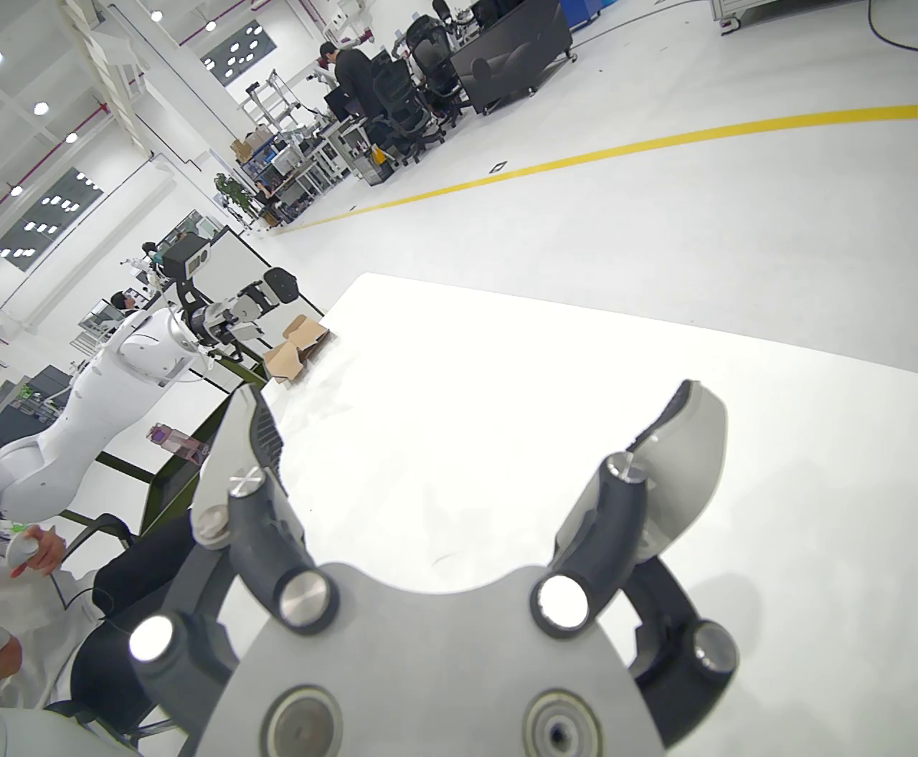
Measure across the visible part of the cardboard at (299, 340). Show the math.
Actual span ≈ 14.4 cm
Endpoints: (273, 375), (315, 321)
Span in pixels = √((315 − 273)² + (375 − 321)²) = 68 px
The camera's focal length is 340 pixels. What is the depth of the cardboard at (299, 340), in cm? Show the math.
Depth = focal length × actual span ÷ span in pixels = 340 × 14.4 ÷ 68 = 72.0 cm
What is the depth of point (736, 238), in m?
1.04
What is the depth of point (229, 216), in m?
5.45
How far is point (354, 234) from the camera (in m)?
3.50
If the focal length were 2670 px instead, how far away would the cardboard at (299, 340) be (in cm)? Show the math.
Depth = focal length × actual span ÷ span in pixels = 2670 × 14.4 ÷ 68 = 565.4 cm
